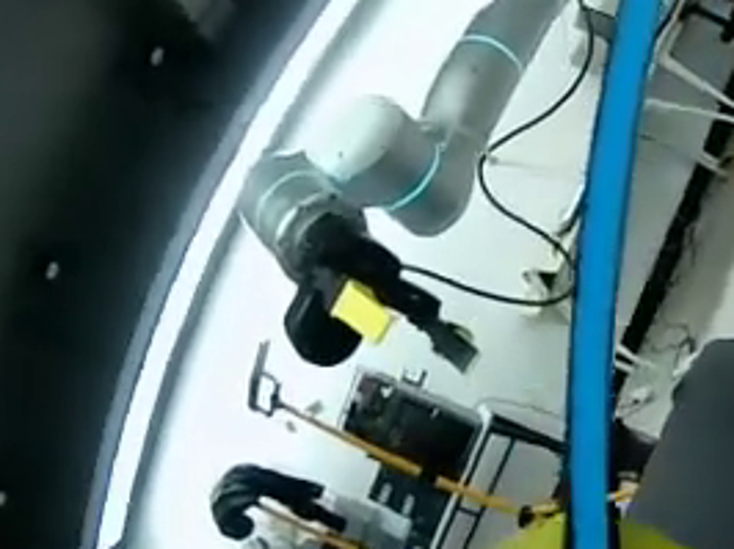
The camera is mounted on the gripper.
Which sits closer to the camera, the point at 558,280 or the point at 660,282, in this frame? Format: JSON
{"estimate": "point at 558,280"}

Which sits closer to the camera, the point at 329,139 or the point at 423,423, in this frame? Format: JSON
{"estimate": "point at 329,139"}

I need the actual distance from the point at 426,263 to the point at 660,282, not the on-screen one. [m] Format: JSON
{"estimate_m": 1.39}

